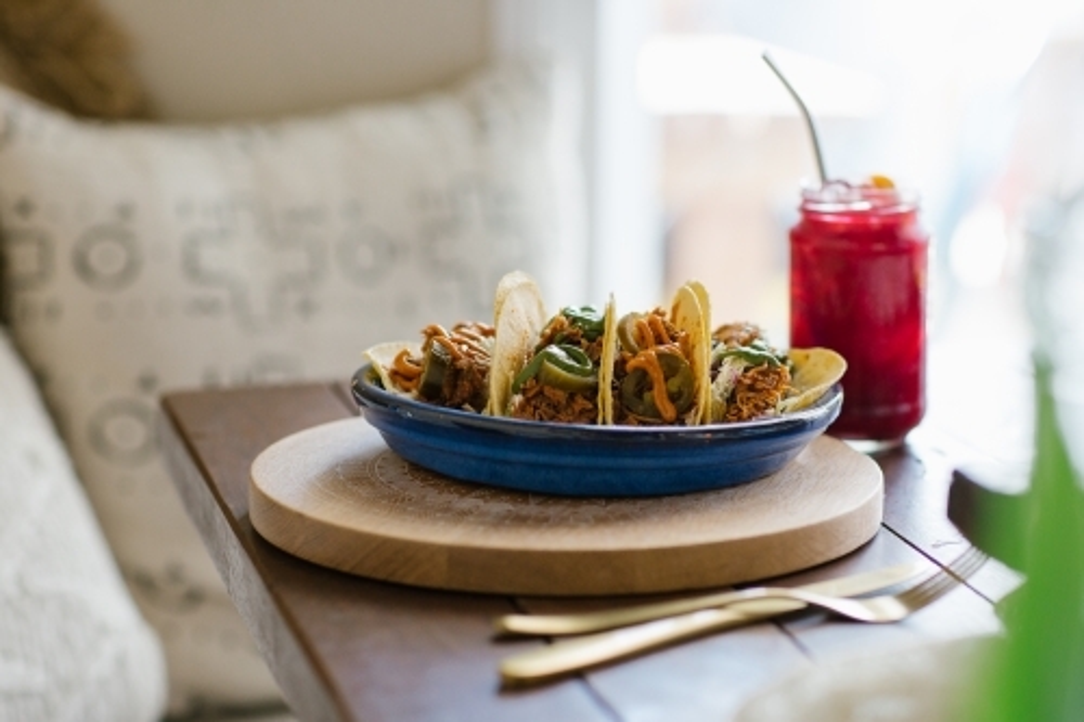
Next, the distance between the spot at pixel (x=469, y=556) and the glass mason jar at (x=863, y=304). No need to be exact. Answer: 35 centimetres
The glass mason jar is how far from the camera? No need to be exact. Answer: 126 centimetres
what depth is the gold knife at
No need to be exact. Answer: 95 centimetres
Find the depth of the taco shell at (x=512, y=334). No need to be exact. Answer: 115 centimetres
